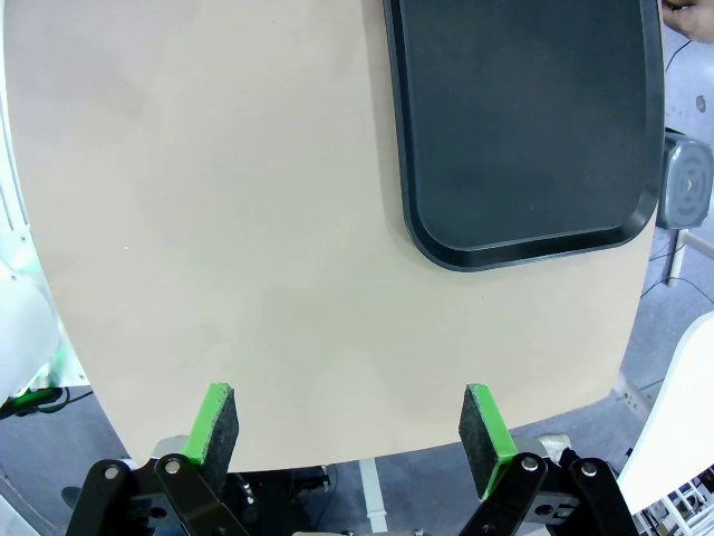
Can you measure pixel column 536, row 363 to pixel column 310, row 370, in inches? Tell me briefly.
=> approx 9.2 in
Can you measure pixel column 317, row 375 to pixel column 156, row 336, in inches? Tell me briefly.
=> approx 5.9 in
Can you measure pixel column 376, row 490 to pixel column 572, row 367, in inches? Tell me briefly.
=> approx 45.1 in
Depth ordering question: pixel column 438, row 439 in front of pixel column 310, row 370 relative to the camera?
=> No.
